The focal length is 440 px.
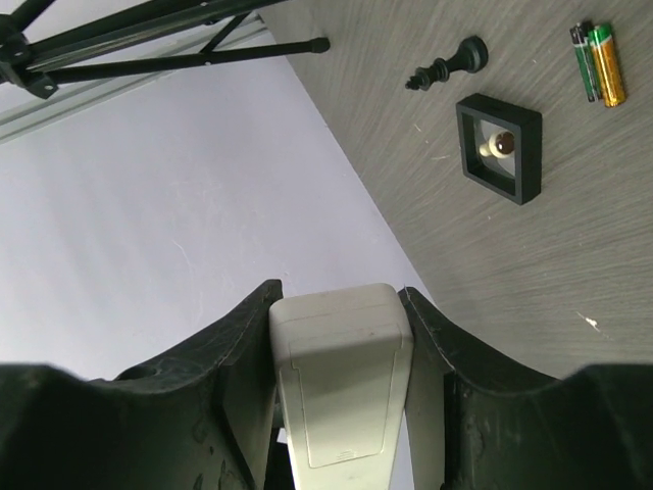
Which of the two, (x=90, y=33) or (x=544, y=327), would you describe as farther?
(x=544, y=327)

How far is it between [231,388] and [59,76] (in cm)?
40.0

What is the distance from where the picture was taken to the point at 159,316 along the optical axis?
70.4 centimetres

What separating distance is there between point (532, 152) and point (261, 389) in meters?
0.27

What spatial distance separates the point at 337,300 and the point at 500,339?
1.550 feet

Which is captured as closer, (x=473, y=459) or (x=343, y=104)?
(x=473, y=459)

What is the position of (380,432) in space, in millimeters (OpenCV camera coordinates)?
(16, 56, 130)

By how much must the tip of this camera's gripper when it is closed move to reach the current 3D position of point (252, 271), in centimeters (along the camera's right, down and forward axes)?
(-12.5, 2.5, 58.3)

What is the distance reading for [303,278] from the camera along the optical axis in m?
0.74

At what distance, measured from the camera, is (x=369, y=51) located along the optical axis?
1.523 feet

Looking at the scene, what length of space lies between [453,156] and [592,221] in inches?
6.02

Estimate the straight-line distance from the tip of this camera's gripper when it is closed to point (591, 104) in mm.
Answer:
212

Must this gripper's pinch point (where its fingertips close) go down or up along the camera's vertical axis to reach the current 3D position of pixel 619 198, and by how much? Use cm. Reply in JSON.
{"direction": "up", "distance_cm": 4.7}

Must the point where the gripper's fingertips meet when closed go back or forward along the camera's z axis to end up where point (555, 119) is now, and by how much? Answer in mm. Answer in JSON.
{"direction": "forward", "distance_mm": 135}

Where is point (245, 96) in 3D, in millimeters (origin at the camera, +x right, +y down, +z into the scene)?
(-141, -260, 782)

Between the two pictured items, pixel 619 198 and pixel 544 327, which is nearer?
pixel 619 198

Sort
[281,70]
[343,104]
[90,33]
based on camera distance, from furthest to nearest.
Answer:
[281,70], [343,104], [90,33]

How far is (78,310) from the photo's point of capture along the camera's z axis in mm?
693

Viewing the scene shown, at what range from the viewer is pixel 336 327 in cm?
11.0

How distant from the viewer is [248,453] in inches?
3.99

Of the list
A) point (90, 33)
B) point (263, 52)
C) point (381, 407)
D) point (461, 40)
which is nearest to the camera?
point (381, 407)

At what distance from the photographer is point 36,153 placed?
2.388 feet

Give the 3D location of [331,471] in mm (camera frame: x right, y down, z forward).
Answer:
(2, 72, 139)

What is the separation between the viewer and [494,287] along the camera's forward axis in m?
0.48

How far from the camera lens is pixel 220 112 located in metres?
0.77

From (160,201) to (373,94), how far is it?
41.0 cm

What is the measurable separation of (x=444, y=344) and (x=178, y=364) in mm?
54
